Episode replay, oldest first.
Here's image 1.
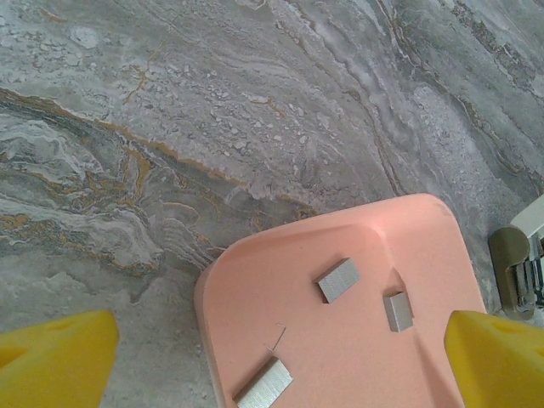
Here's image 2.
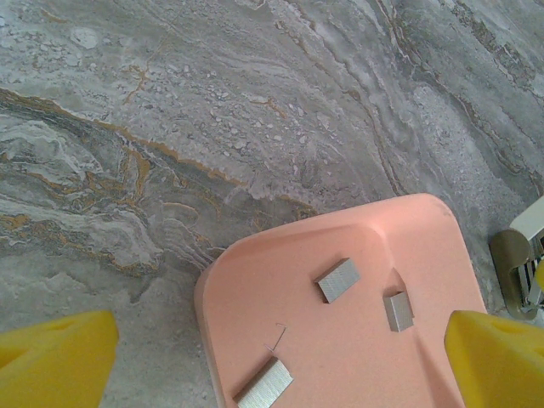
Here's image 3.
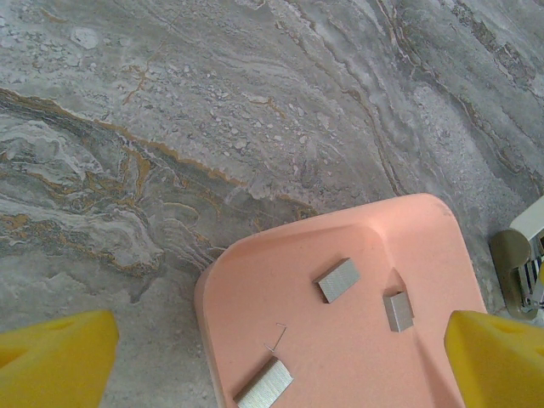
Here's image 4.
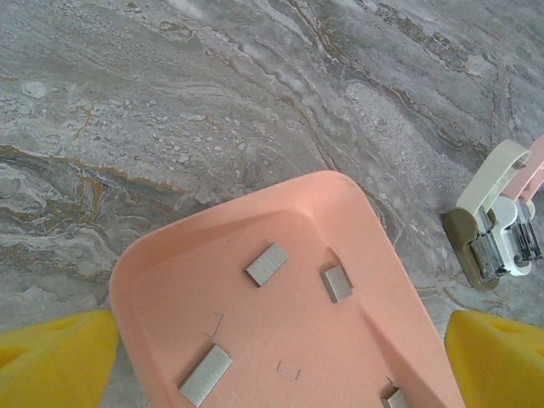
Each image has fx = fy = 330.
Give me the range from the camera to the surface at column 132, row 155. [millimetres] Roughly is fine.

~182 mm

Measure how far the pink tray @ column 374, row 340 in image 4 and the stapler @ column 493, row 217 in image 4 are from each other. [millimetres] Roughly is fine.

~137 mm

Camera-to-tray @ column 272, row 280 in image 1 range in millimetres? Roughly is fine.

~159 mm

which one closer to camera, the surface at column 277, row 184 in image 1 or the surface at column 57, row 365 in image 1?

The surface at column 57, row 365 in image 1

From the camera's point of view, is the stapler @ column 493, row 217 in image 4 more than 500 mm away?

Nope

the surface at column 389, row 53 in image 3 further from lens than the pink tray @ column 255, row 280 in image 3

Yep

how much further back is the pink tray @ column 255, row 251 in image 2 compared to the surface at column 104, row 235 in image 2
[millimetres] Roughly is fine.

~24 mm

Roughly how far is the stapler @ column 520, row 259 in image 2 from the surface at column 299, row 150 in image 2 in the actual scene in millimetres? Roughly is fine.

~173 mm

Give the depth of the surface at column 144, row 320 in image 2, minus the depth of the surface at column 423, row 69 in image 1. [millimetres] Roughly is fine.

-118 mm

